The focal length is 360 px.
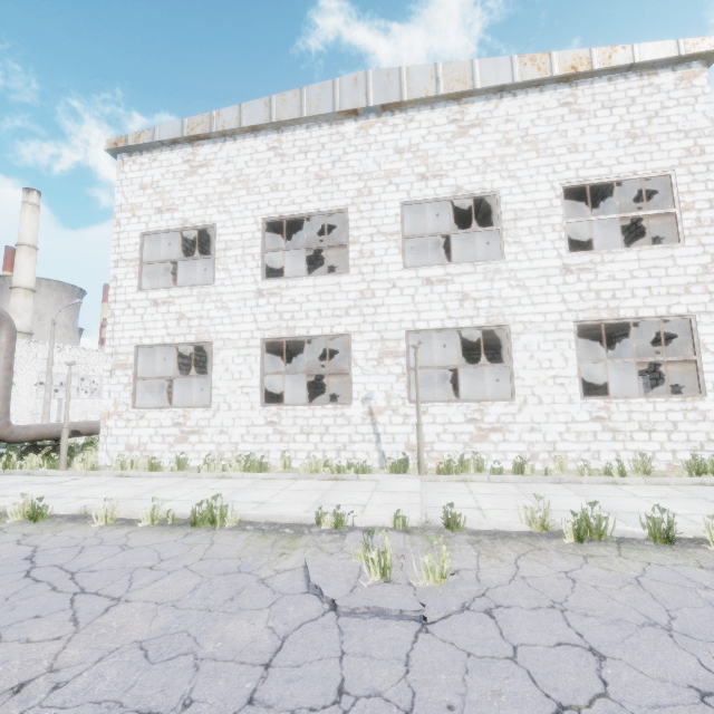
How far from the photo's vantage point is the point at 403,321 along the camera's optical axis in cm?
1046

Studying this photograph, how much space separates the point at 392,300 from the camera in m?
10.6

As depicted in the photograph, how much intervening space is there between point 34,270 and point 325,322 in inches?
2395

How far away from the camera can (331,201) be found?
1130cm

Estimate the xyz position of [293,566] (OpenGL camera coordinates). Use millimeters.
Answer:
(-741, -2458, -4195)

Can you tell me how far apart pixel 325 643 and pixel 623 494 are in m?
6.71

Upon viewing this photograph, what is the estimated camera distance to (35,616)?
3.31 meters

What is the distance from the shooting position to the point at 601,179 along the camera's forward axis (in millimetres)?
9992

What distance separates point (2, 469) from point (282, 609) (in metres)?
12.5

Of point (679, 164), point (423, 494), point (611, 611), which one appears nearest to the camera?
point (611, 611)

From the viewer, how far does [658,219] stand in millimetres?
11562

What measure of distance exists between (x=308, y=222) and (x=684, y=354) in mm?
16512

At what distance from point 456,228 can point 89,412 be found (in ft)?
130

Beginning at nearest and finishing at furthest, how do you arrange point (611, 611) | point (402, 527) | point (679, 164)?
point (611, 611) → point (402, 527) → point (679, 164)

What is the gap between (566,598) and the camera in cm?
340

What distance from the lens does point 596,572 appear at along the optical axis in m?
3.87

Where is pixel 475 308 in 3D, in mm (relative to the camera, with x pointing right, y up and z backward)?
(3378, 1380, -10148)

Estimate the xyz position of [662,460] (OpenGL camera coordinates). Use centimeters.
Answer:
(763, -258, -893)

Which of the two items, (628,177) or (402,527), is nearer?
(402,527)

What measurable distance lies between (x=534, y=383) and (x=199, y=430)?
32.8ft

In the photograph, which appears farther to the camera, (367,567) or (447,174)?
(447,174)

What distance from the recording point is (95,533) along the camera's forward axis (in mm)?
5418

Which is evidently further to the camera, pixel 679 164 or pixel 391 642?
pixel 679 164
